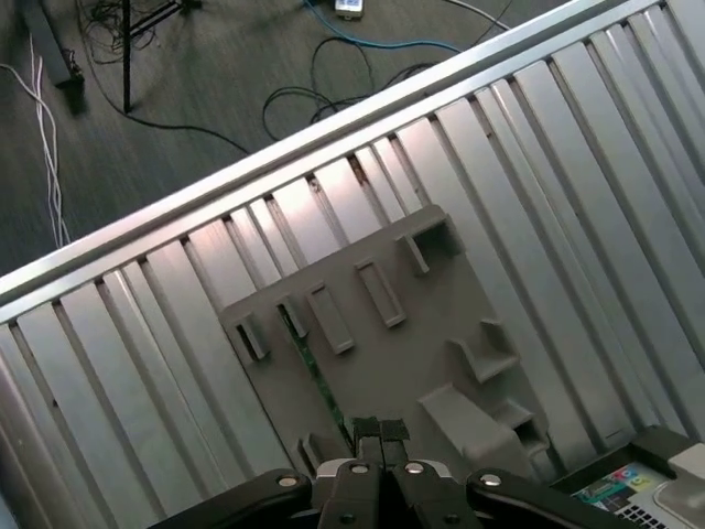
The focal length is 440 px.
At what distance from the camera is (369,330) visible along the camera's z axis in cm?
36.4

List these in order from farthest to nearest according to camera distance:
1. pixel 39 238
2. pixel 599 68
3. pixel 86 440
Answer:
pixel 39 238, pixel 599 68, pixel 86 440

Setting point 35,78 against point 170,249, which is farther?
point 35,78

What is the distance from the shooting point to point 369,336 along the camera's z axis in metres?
0.364

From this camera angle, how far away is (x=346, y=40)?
122.9 cm

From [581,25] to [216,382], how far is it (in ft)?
1.470

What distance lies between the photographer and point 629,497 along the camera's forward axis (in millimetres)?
323

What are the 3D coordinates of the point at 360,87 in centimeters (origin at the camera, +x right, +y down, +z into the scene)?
(2.8, -51.7, 122.9)

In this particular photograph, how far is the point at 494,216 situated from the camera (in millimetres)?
379

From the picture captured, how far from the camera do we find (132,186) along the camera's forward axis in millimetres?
1197

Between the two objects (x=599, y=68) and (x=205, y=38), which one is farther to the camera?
(x=205, y=38)

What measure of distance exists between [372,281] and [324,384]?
0.092 metres

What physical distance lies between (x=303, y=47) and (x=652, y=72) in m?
1.029

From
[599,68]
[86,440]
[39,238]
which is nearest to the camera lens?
[86,440]

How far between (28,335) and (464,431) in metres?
0.358

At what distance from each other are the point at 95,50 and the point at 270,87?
0.497 meters

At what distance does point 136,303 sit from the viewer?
1.208 feet

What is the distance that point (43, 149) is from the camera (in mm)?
1198

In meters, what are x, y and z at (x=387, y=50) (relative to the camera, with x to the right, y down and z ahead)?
(0.104, -0.627, 1.234)

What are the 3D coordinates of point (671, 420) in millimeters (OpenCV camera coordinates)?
(281, 131, 378)

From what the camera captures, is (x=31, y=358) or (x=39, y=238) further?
(x=39, y=238)

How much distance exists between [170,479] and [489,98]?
427 mm

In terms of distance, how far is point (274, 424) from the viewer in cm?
36.1
